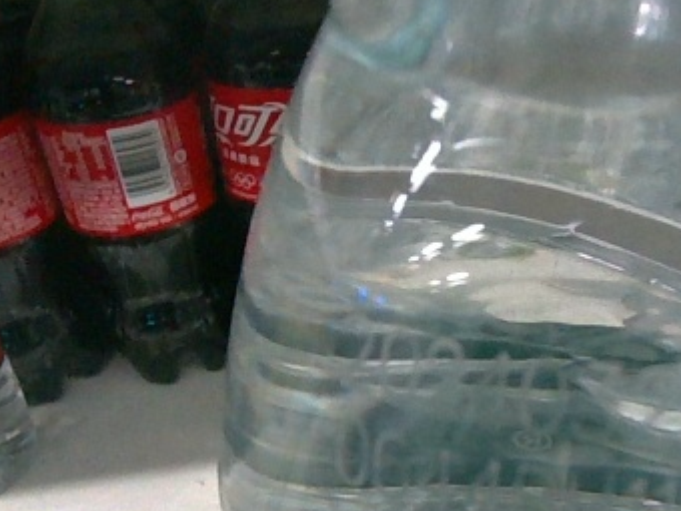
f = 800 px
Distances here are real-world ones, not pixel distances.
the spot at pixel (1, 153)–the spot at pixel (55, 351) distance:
11.5 cm.
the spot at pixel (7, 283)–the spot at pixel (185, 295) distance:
8.6 cm.
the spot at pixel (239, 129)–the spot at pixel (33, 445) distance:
19.7 cm.
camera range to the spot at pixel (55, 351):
45.8 cm.
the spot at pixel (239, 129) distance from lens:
39.7 cm.
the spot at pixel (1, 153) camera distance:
40.4 cm.
